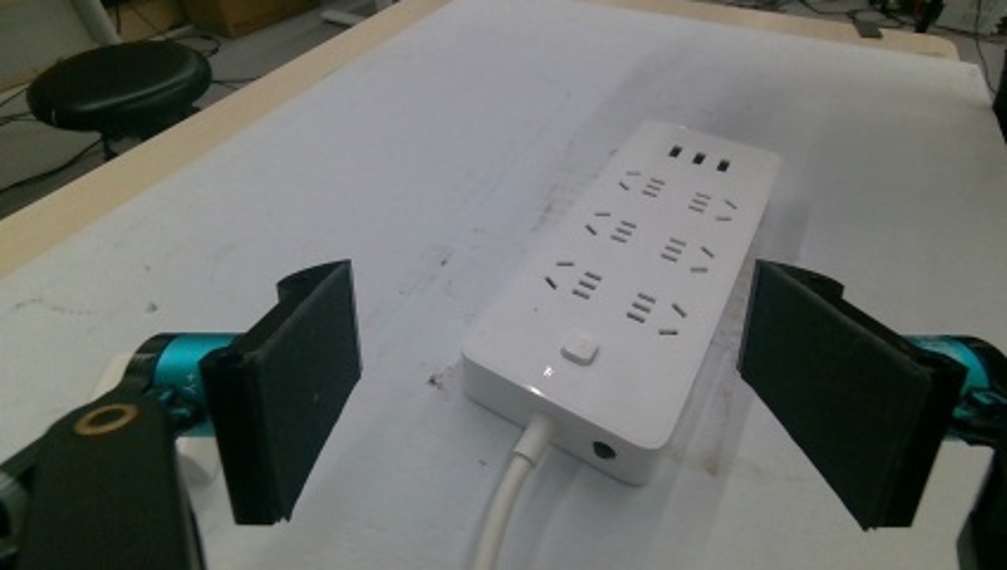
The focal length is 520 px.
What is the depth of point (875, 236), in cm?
29.4
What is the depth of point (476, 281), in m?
0.27
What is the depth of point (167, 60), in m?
1.04
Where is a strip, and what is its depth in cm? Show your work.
Pixel: (623, 286)
Edge pixels: (544, 234), (715, 327)
Size in the image = √((715 − 544)² + (327 − 234)²) = 195 px
Actual size ≈ 8.8 cm
Depth = focal length × actual size ÷ size in the image = 520 × 8.8 ÷ 195 = 23.5 cm
